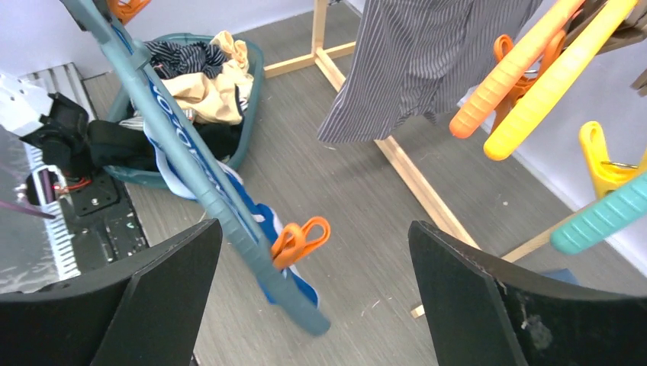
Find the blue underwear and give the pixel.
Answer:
(307, 291)

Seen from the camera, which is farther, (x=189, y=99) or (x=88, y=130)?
(x=189, y=99)

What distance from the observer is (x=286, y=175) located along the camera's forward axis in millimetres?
633

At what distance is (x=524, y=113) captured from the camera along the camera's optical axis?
175mm

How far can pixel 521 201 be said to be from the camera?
639mm

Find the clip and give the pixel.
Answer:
(301, 238)

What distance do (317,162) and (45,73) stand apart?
643 millimetres

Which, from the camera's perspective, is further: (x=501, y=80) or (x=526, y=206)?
(x=526, y=206)

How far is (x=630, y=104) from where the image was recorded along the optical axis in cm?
51.8

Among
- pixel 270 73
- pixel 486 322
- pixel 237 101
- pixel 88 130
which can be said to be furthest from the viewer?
pixel 270 73

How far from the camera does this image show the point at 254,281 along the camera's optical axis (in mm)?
527

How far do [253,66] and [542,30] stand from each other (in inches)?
24.38

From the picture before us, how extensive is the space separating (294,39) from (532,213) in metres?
0.676

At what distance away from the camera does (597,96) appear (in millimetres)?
551

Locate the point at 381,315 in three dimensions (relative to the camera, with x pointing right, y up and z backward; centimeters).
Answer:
(9.7, -20.0, -51.3)

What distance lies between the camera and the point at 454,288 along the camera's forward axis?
0.101m

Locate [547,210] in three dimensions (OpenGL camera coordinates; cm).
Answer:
(44.2, -4.5, -63.4)

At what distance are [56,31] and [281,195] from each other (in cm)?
60.1

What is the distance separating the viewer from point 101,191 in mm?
578
